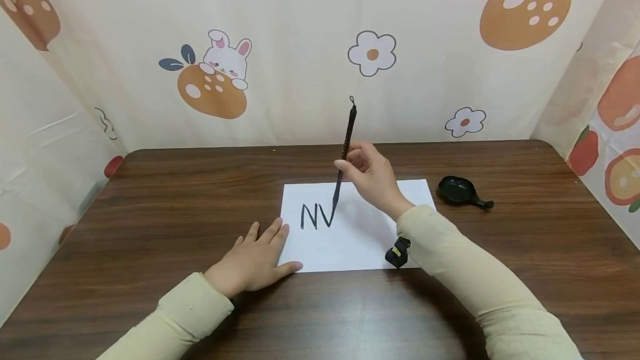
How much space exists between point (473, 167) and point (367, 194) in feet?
1.055

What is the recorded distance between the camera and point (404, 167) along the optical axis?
2.135 ft

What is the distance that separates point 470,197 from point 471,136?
211 millimetres

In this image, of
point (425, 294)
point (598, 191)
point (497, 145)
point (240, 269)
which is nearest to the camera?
point (240, 269)

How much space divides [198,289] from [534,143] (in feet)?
2.501

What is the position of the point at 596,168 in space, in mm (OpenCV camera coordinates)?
(538, -24, 543)

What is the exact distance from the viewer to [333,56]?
1.761 ft

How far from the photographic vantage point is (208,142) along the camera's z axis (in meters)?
0.715

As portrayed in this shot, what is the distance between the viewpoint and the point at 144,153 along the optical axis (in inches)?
28.61

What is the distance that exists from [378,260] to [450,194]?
8.27 inches

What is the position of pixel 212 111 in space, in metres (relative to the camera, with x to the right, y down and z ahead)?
(-0.222, -0.159, 0.633)

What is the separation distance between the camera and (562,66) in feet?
1.783

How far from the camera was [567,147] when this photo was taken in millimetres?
628

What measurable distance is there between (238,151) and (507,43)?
600 mm

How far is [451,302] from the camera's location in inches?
17.04

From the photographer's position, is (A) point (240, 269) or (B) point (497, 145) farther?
(B) point (497, 145)

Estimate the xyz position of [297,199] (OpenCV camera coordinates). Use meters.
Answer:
(-0.044, 0.042, 0.595)

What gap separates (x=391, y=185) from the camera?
439 mm

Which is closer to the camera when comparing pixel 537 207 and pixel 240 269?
pixel 240 269

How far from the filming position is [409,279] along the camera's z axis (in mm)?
461

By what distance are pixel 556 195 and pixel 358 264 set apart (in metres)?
0.434

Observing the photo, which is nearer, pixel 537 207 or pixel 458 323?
pixel 458 323

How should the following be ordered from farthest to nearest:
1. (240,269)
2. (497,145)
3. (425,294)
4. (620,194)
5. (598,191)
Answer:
(497,145), (598,191), (620,194), (425,294), (240,269)
